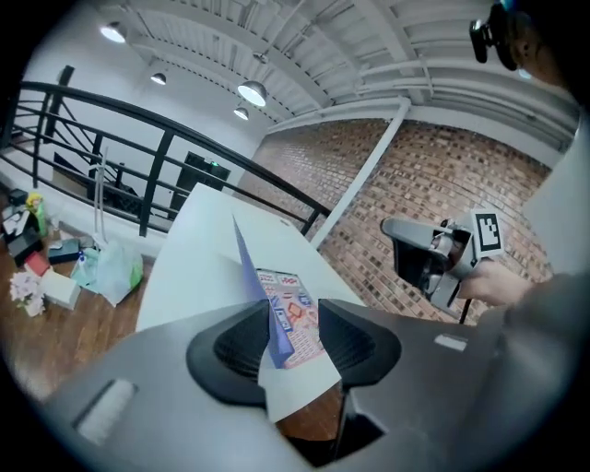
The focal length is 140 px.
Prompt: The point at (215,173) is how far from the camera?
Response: Depth: 5.153 m.

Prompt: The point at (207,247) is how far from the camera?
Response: Depth: 0.271 m.

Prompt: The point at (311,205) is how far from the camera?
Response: Depth: 1.322 m.

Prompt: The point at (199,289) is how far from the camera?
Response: Depth: 0.179 m.

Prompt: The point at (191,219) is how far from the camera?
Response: Depth: 0.315 m.

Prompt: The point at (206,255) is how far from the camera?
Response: Depth: 0.249 m.

